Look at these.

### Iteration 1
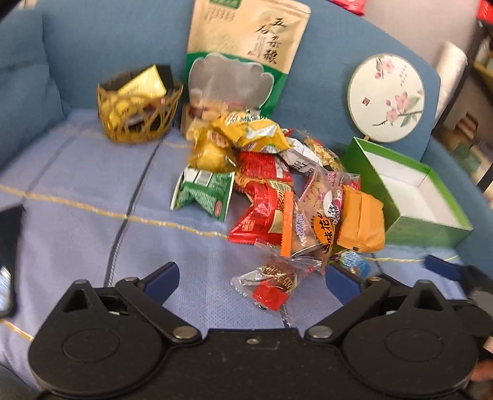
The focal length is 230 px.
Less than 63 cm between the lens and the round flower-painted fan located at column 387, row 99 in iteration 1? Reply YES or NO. YES.
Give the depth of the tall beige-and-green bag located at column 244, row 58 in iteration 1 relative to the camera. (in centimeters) 29.0 cm.

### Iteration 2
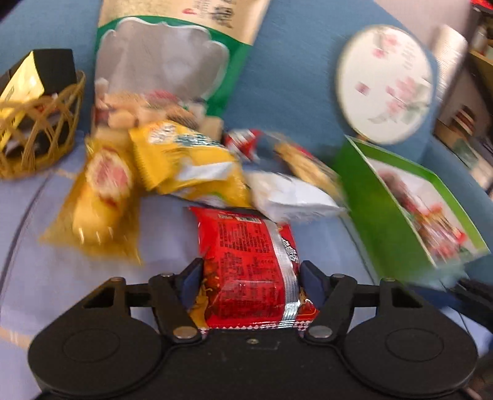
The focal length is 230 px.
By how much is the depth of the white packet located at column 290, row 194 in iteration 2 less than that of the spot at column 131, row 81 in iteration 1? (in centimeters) 6.8 cm.
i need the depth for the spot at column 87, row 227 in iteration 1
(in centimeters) 18.5 cm.

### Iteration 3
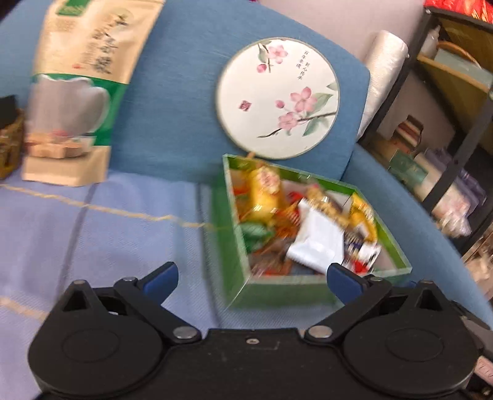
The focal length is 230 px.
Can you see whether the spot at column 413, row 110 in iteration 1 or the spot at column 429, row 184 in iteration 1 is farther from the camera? The spot at column 429, row 184 in iteration 1.
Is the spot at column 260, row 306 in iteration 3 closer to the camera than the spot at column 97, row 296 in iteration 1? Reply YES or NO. NO.
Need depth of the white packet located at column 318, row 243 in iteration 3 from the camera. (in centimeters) 24.4 cm.
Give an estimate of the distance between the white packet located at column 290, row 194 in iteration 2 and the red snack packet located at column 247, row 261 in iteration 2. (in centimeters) 6.9 cm.
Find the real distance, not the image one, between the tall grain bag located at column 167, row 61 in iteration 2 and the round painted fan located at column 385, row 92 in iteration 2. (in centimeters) 30.2 cm.
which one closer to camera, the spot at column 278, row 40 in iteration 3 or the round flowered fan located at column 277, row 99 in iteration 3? The spot at column 278, row 40 in iteration 3.
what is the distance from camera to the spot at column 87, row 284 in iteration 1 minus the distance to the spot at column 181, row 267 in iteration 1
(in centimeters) -11.7 cm.
